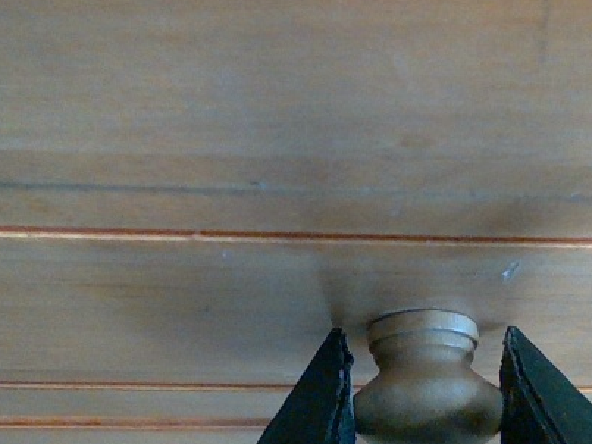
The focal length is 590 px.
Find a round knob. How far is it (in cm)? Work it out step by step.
Position in the image: (426, 406)
Opposite edges: (369, 383), (491, 383)
Apparent span = 491 - 369 = 122 px
Real span ~ 1.8 cm
Distance from the camera = focal length * real span / apparent span = 590 * 1.8 / 122 = 8.7 cm
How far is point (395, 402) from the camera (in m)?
0.084
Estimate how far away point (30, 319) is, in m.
0.086
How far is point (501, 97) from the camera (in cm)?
5.6
